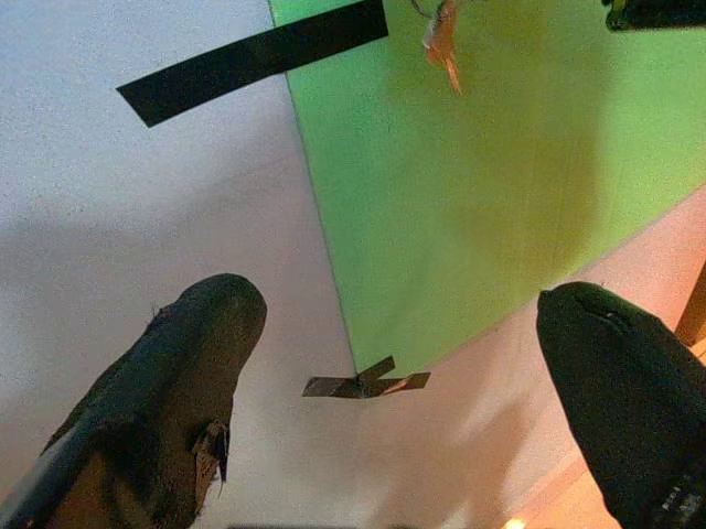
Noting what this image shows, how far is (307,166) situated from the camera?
224 mm

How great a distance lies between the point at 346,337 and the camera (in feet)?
0.972

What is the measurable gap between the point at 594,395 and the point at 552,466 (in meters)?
0.732

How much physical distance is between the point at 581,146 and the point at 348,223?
7.94 inches

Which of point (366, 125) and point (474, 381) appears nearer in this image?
point (366, 125)

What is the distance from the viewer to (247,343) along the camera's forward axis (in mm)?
91

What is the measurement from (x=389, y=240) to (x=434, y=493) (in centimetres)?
35.4

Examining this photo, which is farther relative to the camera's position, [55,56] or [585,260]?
[585,260]

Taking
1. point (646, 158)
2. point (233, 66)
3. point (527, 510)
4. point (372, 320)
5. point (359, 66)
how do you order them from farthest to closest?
point (527, 510) > point (646, 158) > point (372, 320) > point (359, 66) > point (233, 66)

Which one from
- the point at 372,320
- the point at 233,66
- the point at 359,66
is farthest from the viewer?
the point at 372,320

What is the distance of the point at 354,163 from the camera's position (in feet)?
0.774

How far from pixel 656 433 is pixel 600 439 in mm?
11

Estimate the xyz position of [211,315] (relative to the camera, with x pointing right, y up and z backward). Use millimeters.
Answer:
(-26, -9, -79)

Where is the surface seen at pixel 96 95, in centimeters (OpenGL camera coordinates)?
(-9.7, 6.3, -16.7)

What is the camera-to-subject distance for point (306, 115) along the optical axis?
21.2 cm

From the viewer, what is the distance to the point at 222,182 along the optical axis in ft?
0.679

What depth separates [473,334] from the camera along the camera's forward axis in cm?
37.6

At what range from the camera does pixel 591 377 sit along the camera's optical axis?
78 mm

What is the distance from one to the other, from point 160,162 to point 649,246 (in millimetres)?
507

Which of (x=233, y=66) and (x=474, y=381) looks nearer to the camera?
(x=233, y=66)

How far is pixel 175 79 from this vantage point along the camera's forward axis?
0.582 feet

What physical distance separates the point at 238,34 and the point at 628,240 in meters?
0.428

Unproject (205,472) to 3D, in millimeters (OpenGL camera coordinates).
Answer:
(-25, -34, -73)
